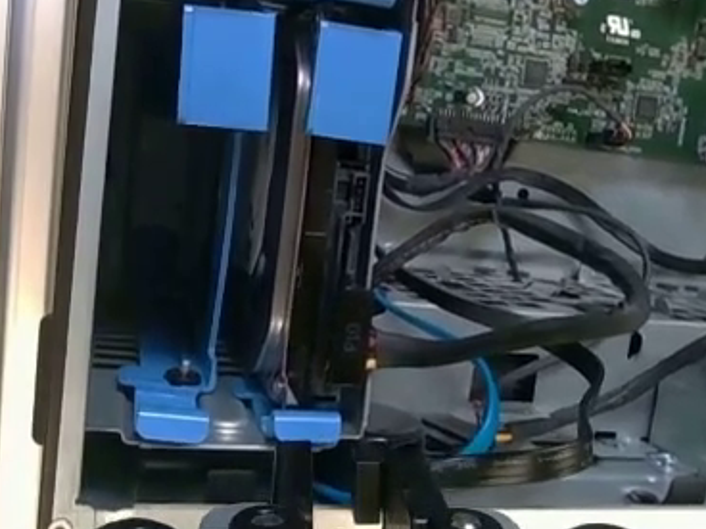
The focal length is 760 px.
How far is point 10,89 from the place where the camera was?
29.2 centimetres

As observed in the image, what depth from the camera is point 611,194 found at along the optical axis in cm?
36.9

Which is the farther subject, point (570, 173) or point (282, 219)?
point (570, 173)

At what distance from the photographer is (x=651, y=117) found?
357mm

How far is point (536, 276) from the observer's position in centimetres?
35.7

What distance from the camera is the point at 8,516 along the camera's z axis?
312mm

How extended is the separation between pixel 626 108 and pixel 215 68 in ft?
0.80

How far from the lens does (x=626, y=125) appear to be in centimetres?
35.0

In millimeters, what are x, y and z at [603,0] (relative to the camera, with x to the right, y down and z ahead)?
(110, -116, 340)

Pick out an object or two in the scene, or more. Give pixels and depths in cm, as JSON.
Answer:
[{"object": "disk", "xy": [321, 252], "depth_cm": 18.2}]

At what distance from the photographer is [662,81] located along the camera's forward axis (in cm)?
35.6

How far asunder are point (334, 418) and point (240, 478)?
0.03 metres

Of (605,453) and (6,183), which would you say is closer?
(605,453)

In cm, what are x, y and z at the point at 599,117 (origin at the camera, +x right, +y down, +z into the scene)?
(11.0, -6.6, 34.8)

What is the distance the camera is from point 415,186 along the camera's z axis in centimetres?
32.5

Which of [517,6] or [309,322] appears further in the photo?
[517,6]

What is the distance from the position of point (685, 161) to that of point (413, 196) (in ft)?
0.44

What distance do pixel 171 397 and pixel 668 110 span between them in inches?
10.84
